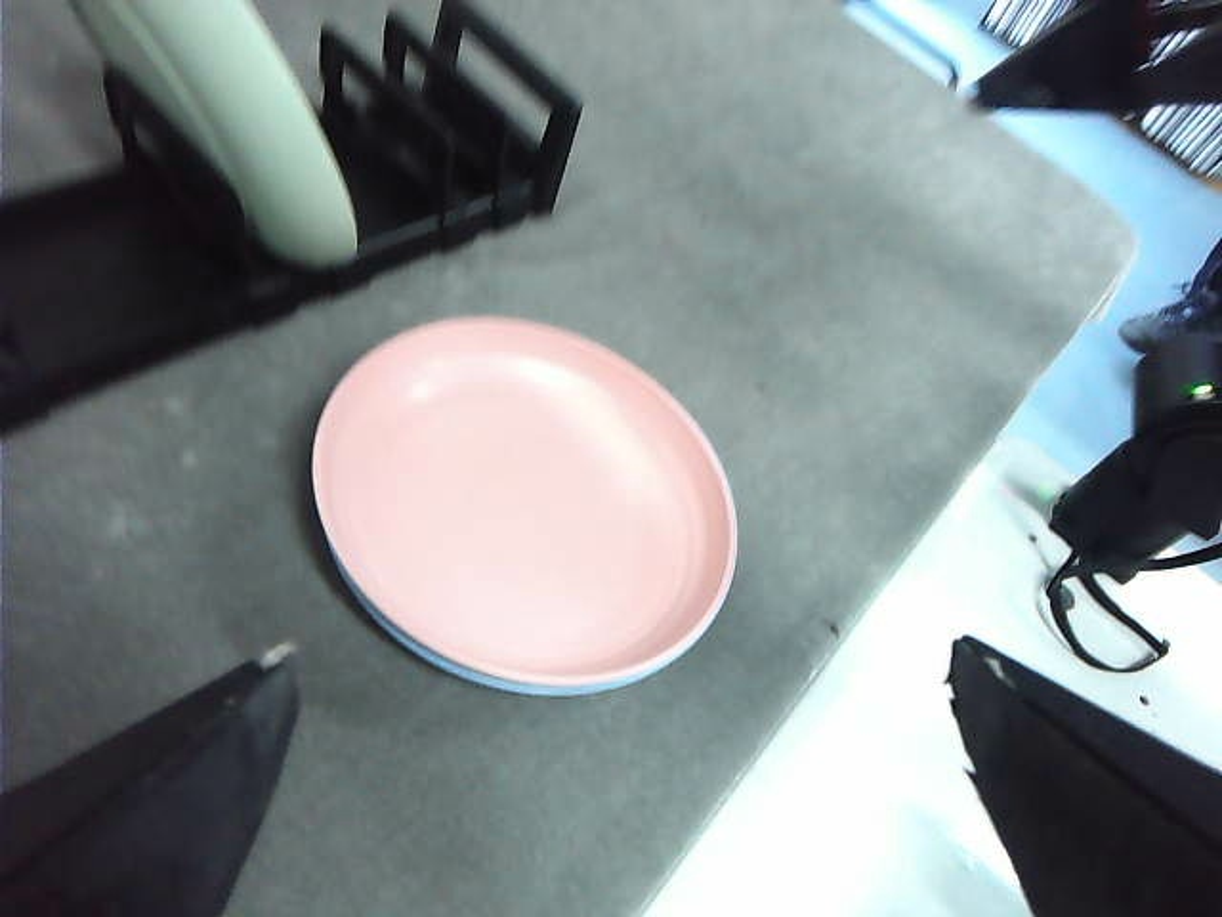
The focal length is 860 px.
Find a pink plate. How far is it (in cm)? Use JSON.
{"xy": [527, 507], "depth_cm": 42.9}
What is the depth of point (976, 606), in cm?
49.6
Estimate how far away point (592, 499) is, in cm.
44.4
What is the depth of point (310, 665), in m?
0.360
